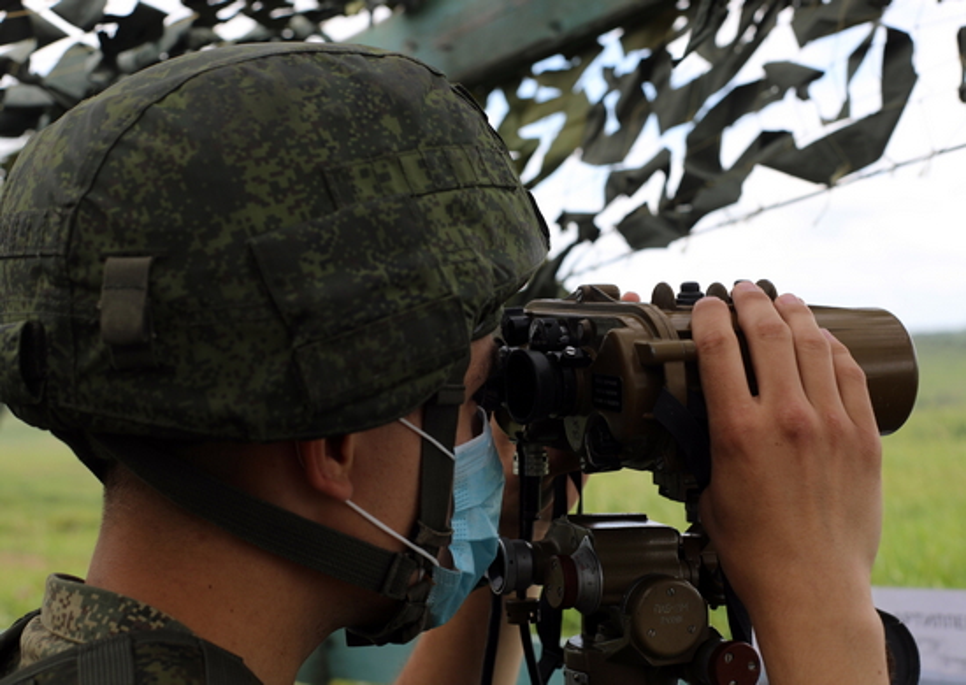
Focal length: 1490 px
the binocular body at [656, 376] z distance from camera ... 74.9 cm.
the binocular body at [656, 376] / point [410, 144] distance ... 16.9 cm.
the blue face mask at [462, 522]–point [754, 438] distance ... 16.8 cm.
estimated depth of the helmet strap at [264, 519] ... 70.5 cm.
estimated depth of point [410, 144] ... 72.3 cm.
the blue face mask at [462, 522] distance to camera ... 80.6 cm.
